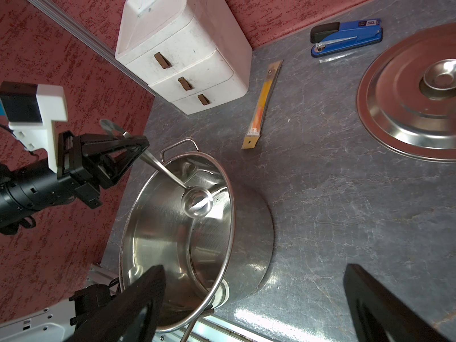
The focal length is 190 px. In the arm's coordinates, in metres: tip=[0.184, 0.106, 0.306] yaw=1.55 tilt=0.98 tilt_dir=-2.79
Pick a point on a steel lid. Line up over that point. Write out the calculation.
Steel lid: pixel (444, 89)
Where the gripper would land: (335, 266)
Error right in the image: about 0.212 m
Error up in the image: about 0.248 m
Image right, in the arm's axes = (cos(yaw), sin(yaw)) = (cos(1.55), sin(1.55)) = (0.021, 1.000)
Image up, in the arm's axes = (-sin(yaw), cos(yaw)) = (-1.000, 0.021)
Move = error right * image right + error up * image up = 0.212 * (0.021, 1.000) + 0.248 * (-1.000, 0.021) = (-0.244, 0.217) m
Goal = tip + move = (0.184, 0.106) + (-0.244, 0.217) = (-0.060, 0.323) m
Length of the move = sqrt((-0.244)^2 + 0.217^2) = 0.327 m
Lined up before moving (within 0.02 m)? 0.327 >= 0.02, so no
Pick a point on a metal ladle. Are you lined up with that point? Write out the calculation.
Metal ladle: pixel (197, 198)
Where the gripper would land: (335, 266)
Error right in the image: about -0.301 m
Error up in the image: about 0.141 m
Image right, in the arm's axes = (cos(yaw), sin(yaw)) = (cos(1.55), sin(1.55)) = (0.021, 1.000)
Image up, in the arm's axes = (-sin(yaw), cos(yaw)) = (-1.000, 0.021)
Move = error right * image right + error up * image up = -0.301 * (0.021, 1.000) + 0.141 * (-1.000, 0.021) = (-0.147, -0.298) m
Goal = tip + move = (0.184, 0.106) + (-0.147, -0.298) = (0.037, -0.192) m
Length of the move = sqrt((-0.147)^2 + (-0.298)^2) = 0.332 m
Lined up (within 0.02 m)? 0.332 >= 0.02, so no
